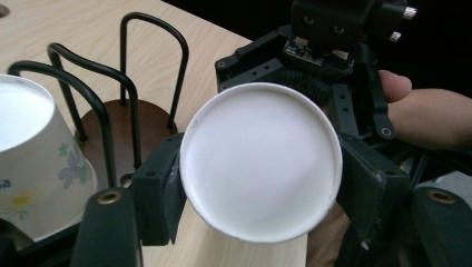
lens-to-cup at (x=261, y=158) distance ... 78 millimeters.
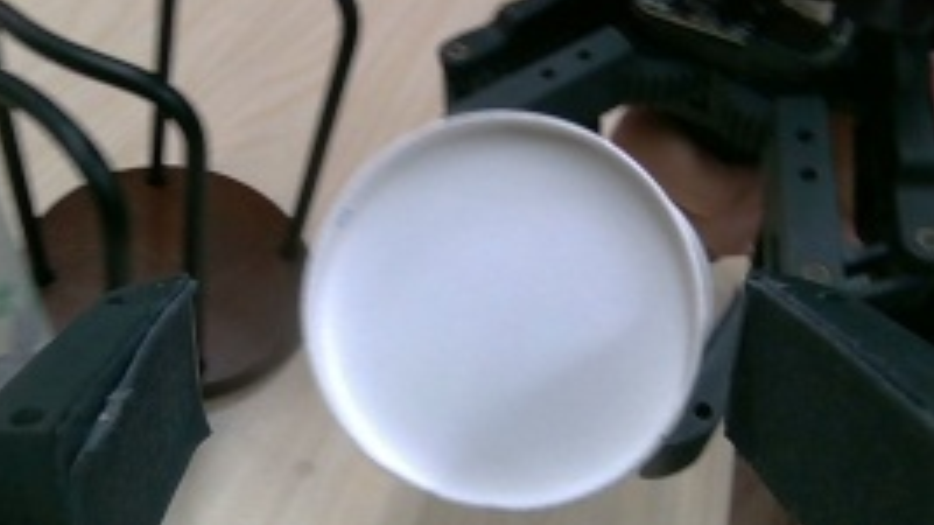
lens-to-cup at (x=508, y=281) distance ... 101 millimeters.
